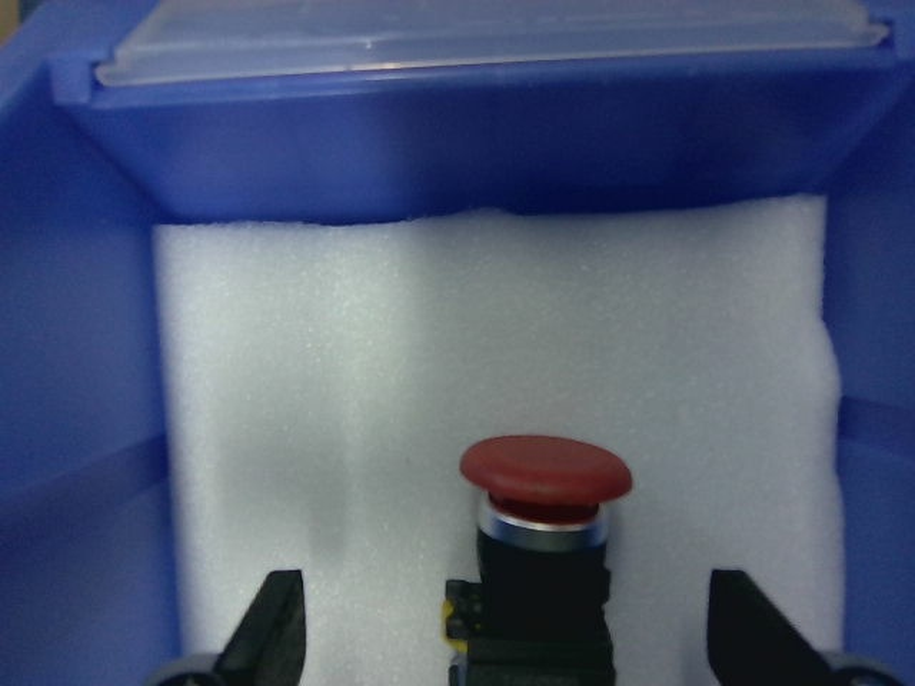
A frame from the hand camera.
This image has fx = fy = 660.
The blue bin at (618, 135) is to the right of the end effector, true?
yes
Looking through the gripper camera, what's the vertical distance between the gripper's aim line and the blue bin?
up: 105mm
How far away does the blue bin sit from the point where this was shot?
148mm
